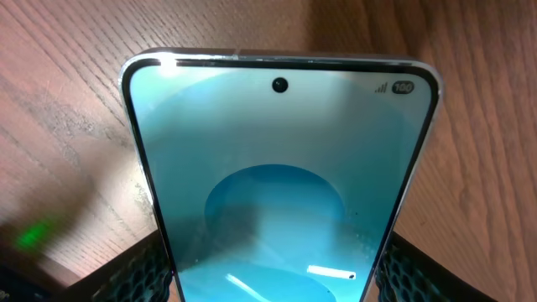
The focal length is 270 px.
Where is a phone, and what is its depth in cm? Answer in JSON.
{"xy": [280, 135], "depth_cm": 6.7}
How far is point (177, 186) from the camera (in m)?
0.08
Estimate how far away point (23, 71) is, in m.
0.19
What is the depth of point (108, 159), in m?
0.22
